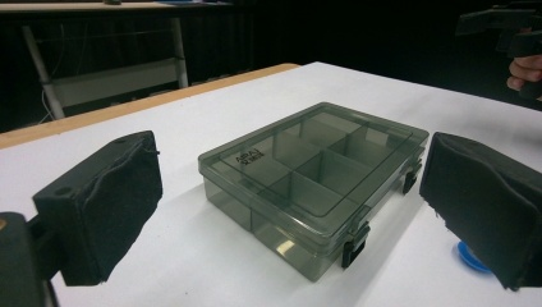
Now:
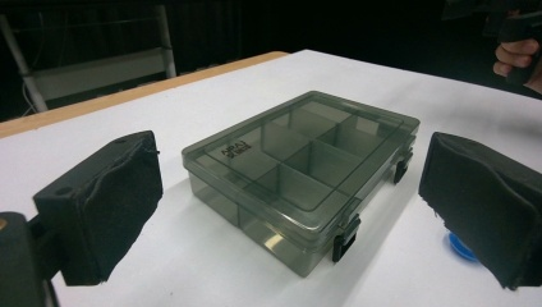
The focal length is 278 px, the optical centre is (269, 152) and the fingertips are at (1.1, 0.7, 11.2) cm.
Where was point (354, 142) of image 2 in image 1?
[364, 152]
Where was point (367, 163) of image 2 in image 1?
[376, 172]
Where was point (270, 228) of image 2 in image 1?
[282, 232]
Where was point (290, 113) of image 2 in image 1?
[301, 123]
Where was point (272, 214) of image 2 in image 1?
[285, 219]
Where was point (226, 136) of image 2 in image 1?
[240, 144]
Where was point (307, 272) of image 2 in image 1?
[317, 277]
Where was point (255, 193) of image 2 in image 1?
[268, 199]
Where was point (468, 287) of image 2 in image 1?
[477, 297]
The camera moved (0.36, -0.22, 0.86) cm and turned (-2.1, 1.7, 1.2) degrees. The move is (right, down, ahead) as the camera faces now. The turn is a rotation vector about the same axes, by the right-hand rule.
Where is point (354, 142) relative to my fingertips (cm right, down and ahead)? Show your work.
Match in image 1: (364, 152)
Lens distortion: small
Without the rotation = (364, 152) rotated by (2.1, -1.7, -1.2) degrees = (355, 140)
Disparity in y = 140 - 142 = -2 px, too small to triangulate
Depth by eye ≈ 28.0 cm
Right of the camera = (x - centre x) * depth / focal length = (354 - 269) * 28.0 / 278 = 8.6 cm
Down from the camera = (y - centre y) * depth / focal length = (142 - 152) * 28.0 / 278 = -1.0 cm
From the fingertips = (right, down, depth) - fingertips = (8.6, -1.0, 28.0) - (1.1, 0.7, 11.2) = (7.5, -1.7, 16.8) cm
Between the fingers? no
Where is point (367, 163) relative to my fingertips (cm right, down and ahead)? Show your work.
Match in image 1: (376, 172)
Lens distortion: small
Without the rotation = (376, 172) rotated by (2.1, -1.7, -1.2) degrees = (367, 159)
Disparity in y = 159 - 163 = -4 px, too small to triangulate
Depth by eye ≈ 21.7 cm
Right of the camera = (x - centre x) * depth / focal length = (367 - 269) * 21.7 / 278 = 7.6 cm
Down from the camera = (y - centre y) * depth / focal length = (163 - 152) * 21.7 / 278 = 0.9 cm
From the fingertips = (right, down, depth) - fingertips = (7.6, 0.9, 21.7) - (1.1, 0.7, 11.2) = (6.5, 0.2, 10.5) cm
Between the fingers? no
